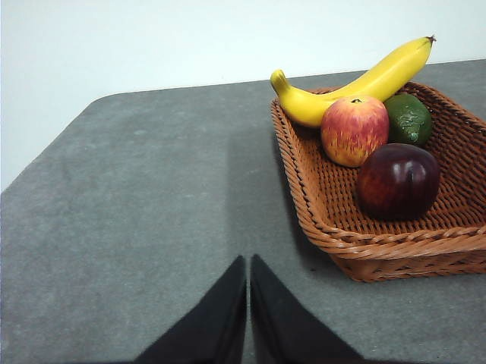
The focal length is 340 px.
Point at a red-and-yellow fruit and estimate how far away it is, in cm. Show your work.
Location: (355, 124)
Edge pixels: (354, 96), (354, 167)
Size in the image = 167 - 96 = 71 px
True size ≈ 7.3 cm
Distance = focal length * true size / size in the image = 340 * 7.3 / 71 = 35.0 cm
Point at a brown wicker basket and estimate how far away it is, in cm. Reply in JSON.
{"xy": [443, 243], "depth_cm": 20.4}
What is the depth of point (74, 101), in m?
0.713
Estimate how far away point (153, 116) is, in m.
0.587
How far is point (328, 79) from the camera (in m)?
0.690
